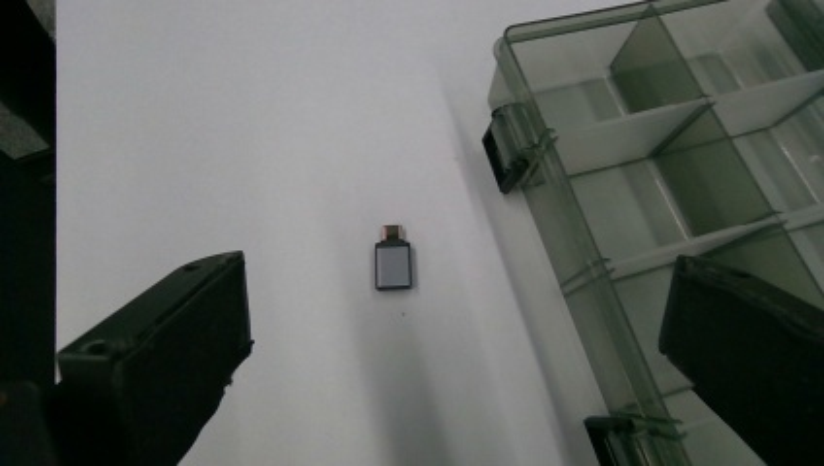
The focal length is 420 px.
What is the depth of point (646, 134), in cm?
16.5
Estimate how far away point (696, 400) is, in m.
0.157
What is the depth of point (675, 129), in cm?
16.7
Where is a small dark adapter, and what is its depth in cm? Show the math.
Position in the image: (393, 249)
Edges: (393, 226), (393, 288)
Apparent size = 288 − 226 = 62 px
Real size ≈ 2.6 cm
Distance from the camera = focal length × real size ÷ apparent size = 420 × 2.6 ÷ 62 = 17.6 cm
